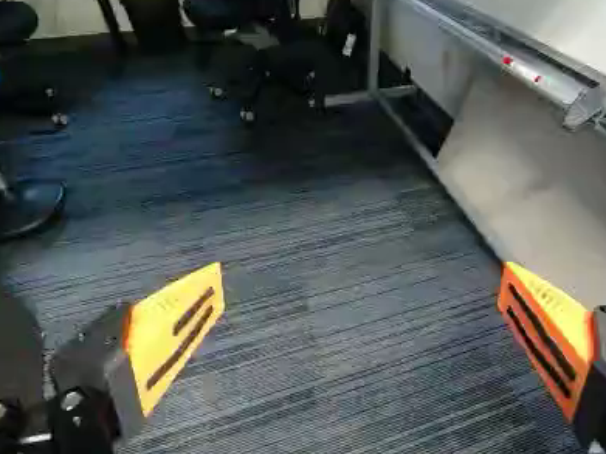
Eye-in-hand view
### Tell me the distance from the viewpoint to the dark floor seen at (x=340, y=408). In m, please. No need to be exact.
1.0 metres.

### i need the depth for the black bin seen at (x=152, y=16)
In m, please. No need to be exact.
2.6 metres.

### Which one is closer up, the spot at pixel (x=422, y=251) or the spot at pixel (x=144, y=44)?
The spot at pixel (x=422, y=251).

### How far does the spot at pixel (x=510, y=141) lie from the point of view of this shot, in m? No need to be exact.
1.1 metres.

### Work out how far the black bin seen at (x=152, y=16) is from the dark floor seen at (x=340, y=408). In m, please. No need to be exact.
2.7 metres.

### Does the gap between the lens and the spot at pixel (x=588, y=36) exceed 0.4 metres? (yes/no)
Yes.

